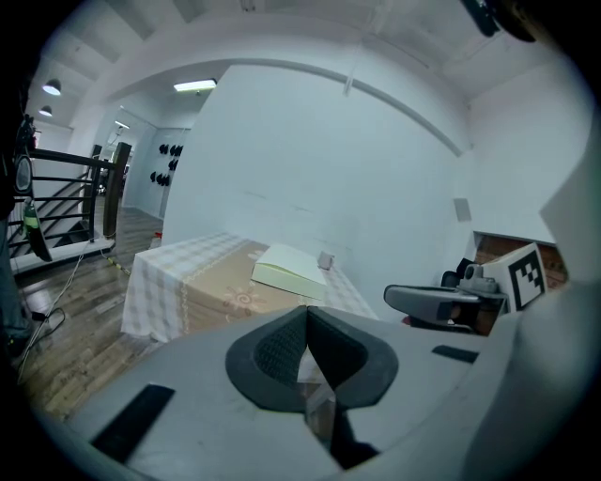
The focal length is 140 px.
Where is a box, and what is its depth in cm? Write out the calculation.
Position in the image: (291, 268)
Opposite edges: (258, 259), (325, 280)
Size in the image = sqrt((325 - 258)^2 + (280 - 259)^2) = 70 px
Actual size ≈ 23.1 cm
Distance = focal length * actual size / size in the image = 140 * 23.1 / 70 = 46.2 cm
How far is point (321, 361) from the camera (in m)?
0.084
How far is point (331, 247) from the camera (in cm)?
90.4
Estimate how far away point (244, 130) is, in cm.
77.3
